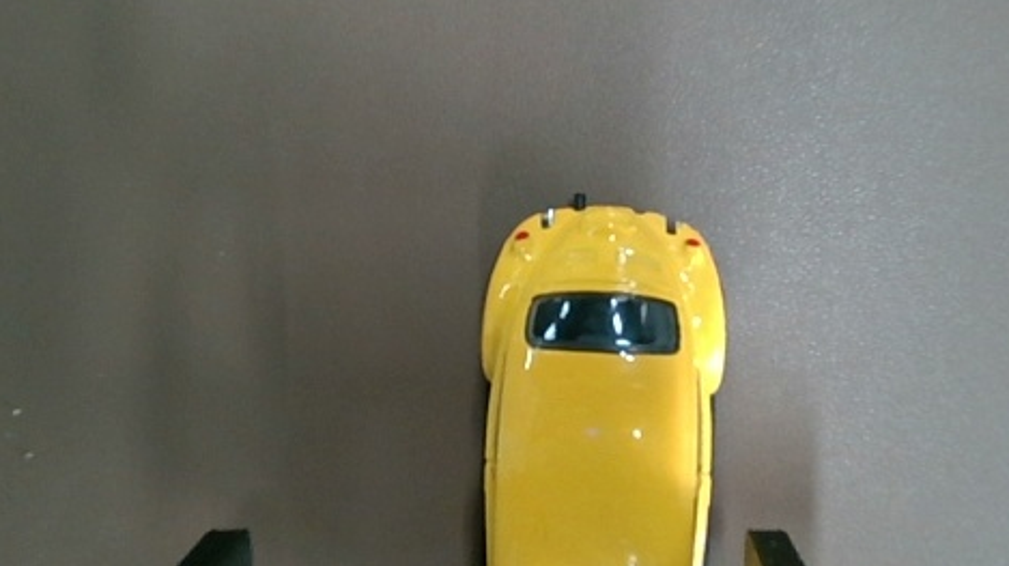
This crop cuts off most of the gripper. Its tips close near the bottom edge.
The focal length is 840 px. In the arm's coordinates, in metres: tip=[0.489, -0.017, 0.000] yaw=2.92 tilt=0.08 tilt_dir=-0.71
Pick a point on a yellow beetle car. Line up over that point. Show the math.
Yellow beetle car: at (597, 536)
Spot straight below the gripper: (500, 546)
Gap right in the picture ≈ 0.020 m
Gap up in the picture ≈ 0.013 m
Picture right, in the arm's axes = (cos(yaw), sin(yaw)) = (cos(2.92), sin(2.92)) = (-0.976, 0.220)
Picture up, in the arm's axes = (-sin(yaw), cos(yaw)) = (-0.220, -0.976)
Move = gap right × picture right + gap up × picture up = 0.020 × (-0.976, 0.220) + 0.013 × (-0.220, -0.976) = (-0.022, -0.008) m
New position = tip + move = (0.489, -0.017) + (-0.022, -0.008) = (0.467, -0.025) m
Length of the move = √((-0.022)² + (-0.008)²) = 0.023 m
Already lined up (within 0.02 m)? 0.023 ≥ 0.02, so no
